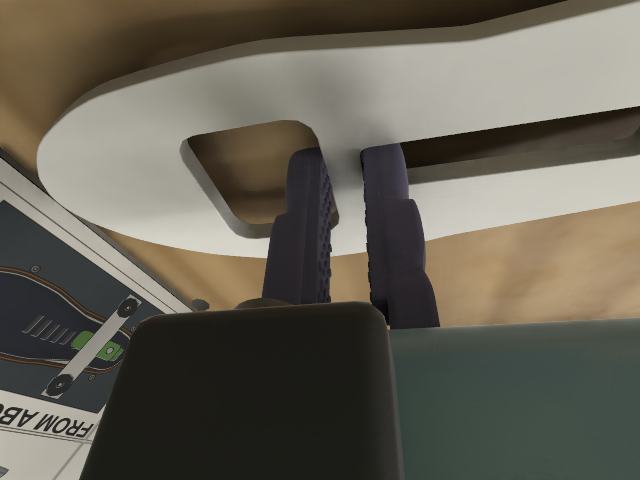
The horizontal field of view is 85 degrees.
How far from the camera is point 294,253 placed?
86 millimetres

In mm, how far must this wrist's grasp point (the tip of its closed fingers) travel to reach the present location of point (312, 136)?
19

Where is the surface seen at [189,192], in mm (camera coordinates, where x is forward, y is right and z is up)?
(121, -46, 17)

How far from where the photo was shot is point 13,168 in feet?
0.457

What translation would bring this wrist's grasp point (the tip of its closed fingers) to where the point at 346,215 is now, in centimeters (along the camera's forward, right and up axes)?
(1.2, 0.7, -1.6)

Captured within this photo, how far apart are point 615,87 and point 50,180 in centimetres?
16.9

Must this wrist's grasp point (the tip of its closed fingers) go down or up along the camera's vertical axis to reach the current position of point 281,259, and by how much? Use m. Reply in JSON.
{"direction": "down", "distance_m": 0.030}

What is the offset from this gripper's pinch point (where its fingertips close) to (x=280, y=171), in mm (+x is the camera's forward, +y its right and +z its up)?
(27, -19, 3)

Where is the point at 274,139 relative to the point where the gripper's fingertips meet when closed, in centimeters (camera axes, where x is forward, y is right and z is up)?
(1.4, -2.0, 1.2)

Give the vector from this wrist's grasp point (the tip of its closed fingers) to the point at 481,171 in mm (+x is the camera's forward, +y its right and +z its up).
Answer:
(-5, 49, -4)

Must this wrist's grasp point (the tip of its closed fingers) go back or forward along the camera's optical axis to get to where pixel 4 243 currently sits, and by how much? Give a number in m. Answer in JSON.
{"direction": "forward", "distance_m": 0.028}

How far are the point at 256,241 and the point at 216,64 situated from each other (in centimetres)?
7.4

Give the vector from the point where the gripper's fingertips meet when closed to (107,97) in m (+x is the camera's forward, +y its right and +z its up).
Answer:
(-0.024, -0.060, 0.012)

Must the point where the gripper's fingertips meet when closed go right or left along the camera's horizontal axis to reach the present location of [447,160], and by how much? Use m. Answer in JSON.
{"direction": "right", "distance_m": 0.047}

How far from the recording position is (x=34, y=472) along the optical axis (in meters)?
0.187

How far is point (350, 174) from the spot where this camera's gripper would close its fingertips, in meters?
0.009

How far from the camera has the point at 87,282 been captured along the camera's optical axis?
179 mm

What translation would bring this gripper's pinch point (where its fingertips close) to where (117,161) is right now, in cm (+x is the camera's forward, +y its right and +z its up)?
(-0.5, -6.8, 0.0)

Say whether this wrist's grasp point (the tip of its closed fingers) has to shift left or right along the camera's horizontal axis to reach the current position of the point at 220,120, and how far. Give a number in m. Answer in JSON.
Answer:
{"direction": "left", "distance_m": 0.031}
